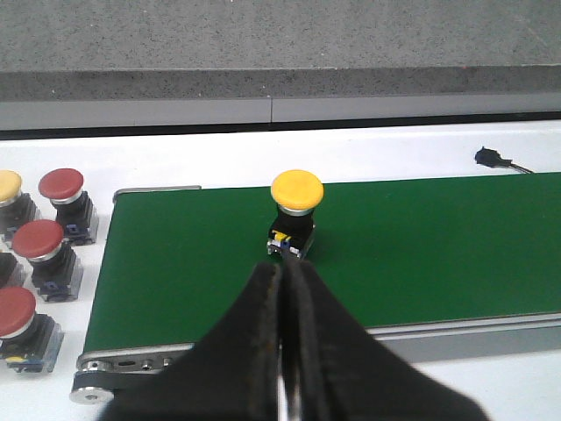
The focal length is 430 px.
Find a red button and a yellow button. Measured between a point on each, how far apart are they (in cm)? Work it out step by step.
Red button: pixel (61, 183), depth ≈ 39.4 cm
Yellow button: pixel (296, 189), depth ≈ 31.2 cm
Difference across the image ≈ 21.0 cm
Depth difference = 39.4 − 31.2 = 8.2 cm
Total distance = √(difference across the image² + depth difference²) = √(21.0² + 8.2²) = 22.5 cm
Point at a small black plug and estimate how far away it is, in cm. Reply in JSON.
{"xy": [486, 157], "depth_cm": 55.0}
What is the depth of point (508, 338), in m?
0.372
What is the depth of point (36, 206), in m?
0.438
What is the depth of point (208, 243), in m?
0.364
